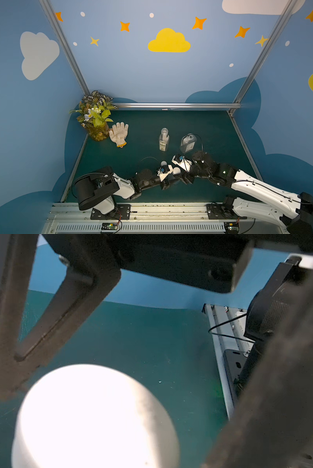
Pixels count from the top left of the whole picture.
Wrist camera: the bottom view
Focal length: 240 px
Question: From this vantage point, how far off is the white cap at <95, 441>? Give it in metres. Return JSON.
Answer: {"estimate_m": 0.061}

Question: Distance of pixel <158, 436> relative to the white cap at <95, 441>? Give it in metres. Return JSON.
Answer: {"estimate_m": 0.017}

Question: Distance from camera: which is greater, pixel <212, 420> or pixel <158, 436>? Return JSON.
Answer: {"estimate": "pixel <212, 420>"}

